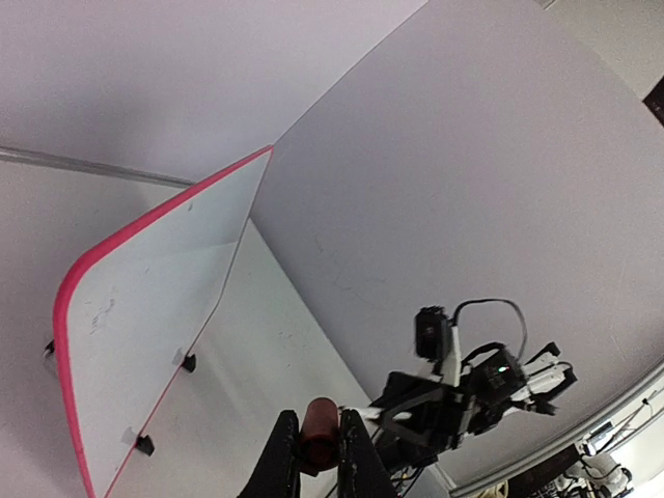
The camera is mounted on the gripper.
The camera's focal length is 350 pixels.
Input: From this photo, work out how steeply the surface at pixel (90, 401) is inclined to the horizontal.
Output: 68°
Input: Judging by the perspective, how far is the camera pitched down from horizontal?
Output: 19°
